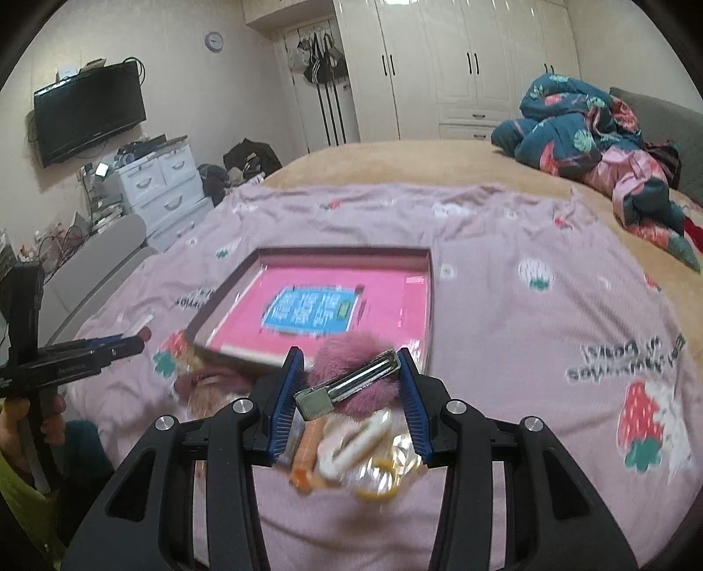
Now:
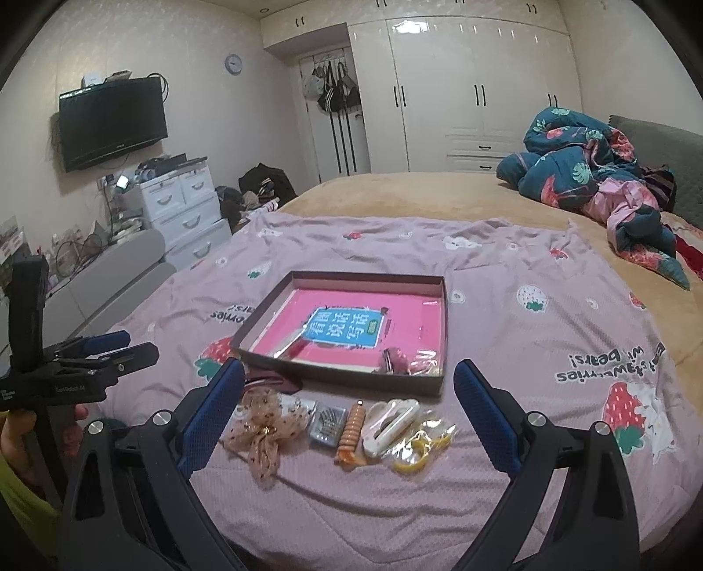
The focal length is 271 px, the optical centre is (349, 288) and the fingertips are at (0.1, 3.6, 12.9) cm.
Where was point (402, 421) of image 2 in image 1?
[369, 437]
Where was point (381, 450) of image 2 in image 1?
[342, 472]
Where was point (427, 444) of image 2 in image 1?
[399, 466]
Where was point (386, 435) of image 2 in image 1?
[348, 454]
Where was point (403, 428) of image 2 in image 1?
[370, 446]
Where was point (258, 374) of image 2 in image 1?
[210, 371]
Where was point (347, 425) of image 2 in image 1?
[304, 439]
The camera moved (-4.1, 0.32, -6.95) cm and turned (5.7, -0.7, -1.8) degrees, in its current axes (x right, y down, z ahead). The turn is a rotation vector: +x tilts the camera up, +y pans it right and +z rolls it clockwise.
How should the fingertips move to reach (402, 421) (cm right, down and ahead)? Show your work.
Match in image 1: (369, 437)
Lens distortion: significant, but it mostly cancels in the depth
With the camera's turn undone = (369, 437) rotated by (-5.7, 0.7, 1.8) degrees = (368, 475)
Parallax in y = 475 − 421 = 54 px
Pixels from centre = 475 − 288 = 187 px
Depth = (focal length × move down − pixels from centre × move ahead) ÷ parallax = (271 × 0.32 − 187 × (-6.95)) ÷ 54 = (86.72 − (-1299.65)) ÷ 54 = 1386.37 ÷ 54 = 25.7 cm
Right of the camera ≈ 5.6 cm
Down from the camera ≈ 14.0 cm
From the fingertips = (right, down, depth) − fingertips = (5.6, 14.0, 25.7) − (0.1, 3.6, 12.9) = (5.5, 10.4, 12.8) cm
Between the fingers? no
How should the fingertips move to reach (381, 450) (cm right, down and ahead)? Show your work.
Match in image 1: (342, 472)
Lens distortion: too large to triangulate
Depth ≈ 23.4 cm
Right of the camera ≈ 3.3 cm
Down from the camera ≈ 16.2 cm
From the fingertips = (right, down, depth) − fingertips = (3.3, 16.2, 23.4) − (0.1, 3.6, 12.9) = (3.2, 12.6, 10.5) cm
Between the fingers? no
